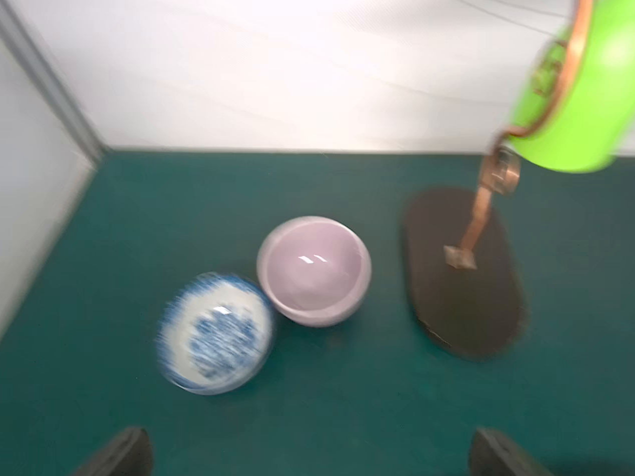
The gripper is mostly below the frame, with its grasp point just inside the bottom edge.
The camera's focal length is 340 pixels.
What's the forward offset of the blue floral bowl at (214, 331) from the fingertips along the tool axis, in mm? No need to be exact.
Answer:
237 millimeters
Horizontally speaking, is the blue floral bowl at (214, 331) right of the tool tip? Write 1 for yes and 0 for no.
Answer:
0
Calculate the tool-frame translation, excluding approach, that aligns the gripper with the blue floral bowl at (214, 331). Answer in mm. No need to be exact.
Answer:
109 millimeters left, 146 millimeters down
